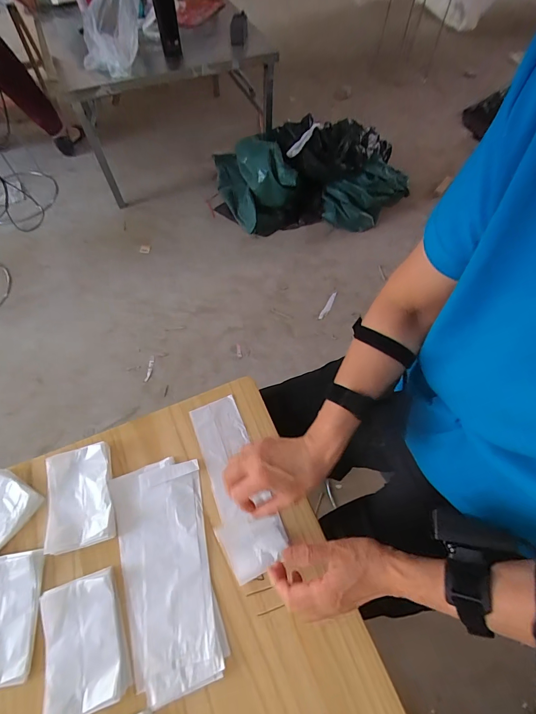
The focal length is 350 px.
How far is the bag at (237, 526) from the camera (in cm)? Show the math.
Endpoints: (200, 406), (264, 573)
Physical size: about 25.5 cm
Apparent size = sqrt((264 - 200)^2 + (573 - 406)^2) = 179 px
Depth = focal length * physical size / apparent size = 350 * 25.5 / 179 = 49.9 cm
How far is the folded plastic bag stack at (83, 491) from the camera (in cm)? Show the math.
Endpoints: (71, 449), (78, 549)
Physical size: about 14.0 cm
Apparent size = sqrt((78 - 71)^2 + (549 - 449)^2) = 100 px
Depth = focal length * physical size / apparent size = 350 * 14.0 / 100 = 49.0 cm
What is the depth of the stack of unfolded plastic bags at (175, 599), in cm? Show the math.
Endpoints: (155, 462), (186, 695)
Physical size: about 30.3 cm
Apparent size = sqrt((186 - 155)^2 + (695 - 462)^2) = 235 px
Depth = focal length * physical size / apparent size = 350 * 30.3 / 235 = 45.1 cm
